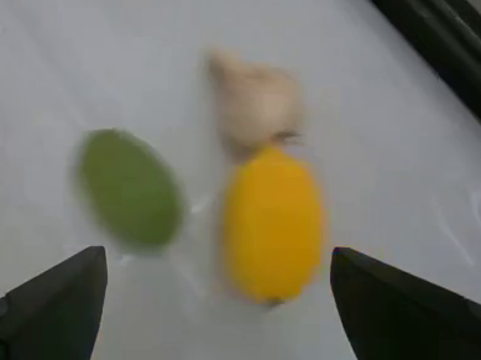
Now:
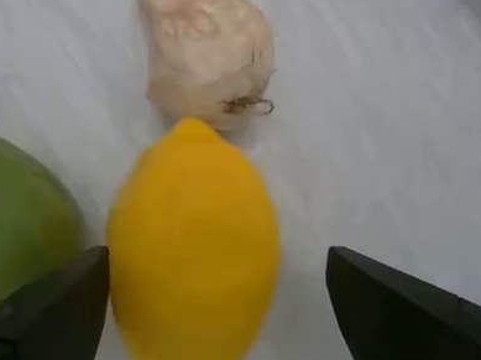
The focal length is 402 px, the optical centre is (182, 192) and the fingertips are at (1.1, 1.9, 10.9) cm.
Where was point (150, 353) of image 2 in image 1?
[249, 281]
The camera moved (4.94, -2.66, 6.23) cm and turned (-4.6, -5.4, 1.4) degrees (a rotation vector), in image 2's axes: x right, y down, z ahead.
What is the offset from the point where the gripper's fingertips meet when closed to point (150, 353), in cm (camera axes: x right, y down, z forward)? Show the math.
Match in image 1: (249, 281)
Lens distortion: small
With the camera's turn undone = (249, 281) rotated by (4.6, 5.4, -1.4) degrees = (289, 247)
Parallax in x = 289 - 150 = 139 px
Pixels from centre = 289 - 182 = 107 px
Depth = (focal length * move right - pixels from centre * move ahead) / parallax = (402 * 4.94 - 107 * 6.23) / 139 = (1985.88 - 666.61) / 139 = 1319.27 / 139 = 9.5 cm
Right of the camera = (x - centre x) * depth / focal length = (150 - 182) * 9.5 / 402 = -0.8 cm
Down from the camera = (y - centre y) * depth / focal length = (353 - 192) * 9.5 / 402 = 3.8 cm
Offset = (right, down, depth) - fingertips = (-0.8, 3.8, 9.5) - (1.1, 1.9, 10.9) = (-1.9, 1.9, -1.4) cm
Would the fingertips close on that exact spot? maybe
